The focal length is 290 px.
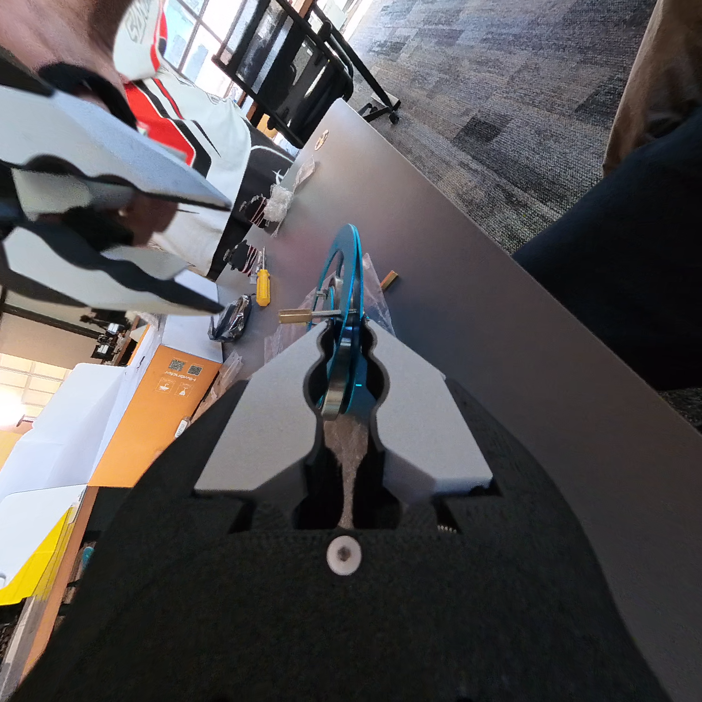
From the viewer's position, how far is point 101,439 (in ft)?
1.874

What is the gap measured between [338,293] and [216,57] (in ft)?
7.081

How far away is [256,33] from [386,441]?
2.252 meters

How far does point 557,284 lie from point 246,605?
1.126ft

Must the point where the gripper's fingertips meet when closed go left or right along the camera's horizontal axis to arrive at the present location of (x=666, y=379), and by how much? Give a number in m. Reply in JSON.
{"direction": "right", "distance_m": 0.262}

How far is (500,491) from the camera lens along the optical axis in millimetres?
64

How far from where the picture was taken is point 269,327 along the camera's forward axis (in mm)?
370

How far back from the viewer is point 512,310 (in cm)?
15.1

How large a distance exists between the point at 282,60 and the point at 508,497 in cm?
232.8

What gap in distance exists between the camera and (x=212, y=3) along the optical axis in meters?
4.147

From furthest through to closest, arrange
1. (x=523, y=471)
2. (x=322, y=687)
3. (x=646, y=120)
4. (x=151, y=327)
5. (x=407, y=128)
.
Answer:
1. (x=407, y=128)
2. (x=151, y=327)
3. (x=646, y=120)
4. (x=523, y=471)
5. (x=322, y=687)

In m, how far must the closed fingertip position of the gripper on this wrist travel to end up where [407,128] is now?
2.232

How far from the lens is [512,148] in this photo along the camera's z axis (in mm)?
1177

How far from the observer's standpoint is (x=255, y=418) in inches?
3.18

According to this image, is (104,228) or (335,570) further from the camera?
(104,228)

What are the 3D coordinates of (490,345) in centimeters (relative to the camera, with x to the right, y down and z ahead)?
(7.3, -0.3, 15.3)

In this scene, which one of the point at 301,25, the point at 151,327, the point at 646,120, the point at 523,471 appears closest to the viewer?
the point at 523,471

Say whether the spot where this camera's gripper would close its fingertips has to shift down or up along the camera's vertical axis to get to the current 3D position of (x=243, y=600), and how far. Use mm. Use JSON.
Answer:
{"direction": "down", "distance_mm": 52}

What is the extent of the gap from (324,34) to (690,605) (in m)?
2.450

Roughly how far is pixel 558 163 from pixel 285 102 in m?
1.630

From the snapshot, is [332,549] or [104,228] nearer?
[332,549]

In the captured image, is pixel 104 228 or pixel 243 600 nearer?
pixel 243 600

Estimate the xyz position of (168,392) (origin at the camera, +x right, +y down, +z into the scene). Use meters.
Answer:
(-0.268, 0.061, 0.433)

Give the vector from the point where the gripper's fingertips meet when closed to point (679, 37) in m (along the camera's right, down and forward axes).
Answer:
(0.314, -0.286, 0.129)

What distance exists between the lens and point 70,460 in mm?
662

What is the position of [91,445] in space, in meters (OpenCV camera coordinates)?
(-0.521, 0.190, 0.591)

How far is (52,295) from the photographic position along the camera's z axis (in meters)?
0.146
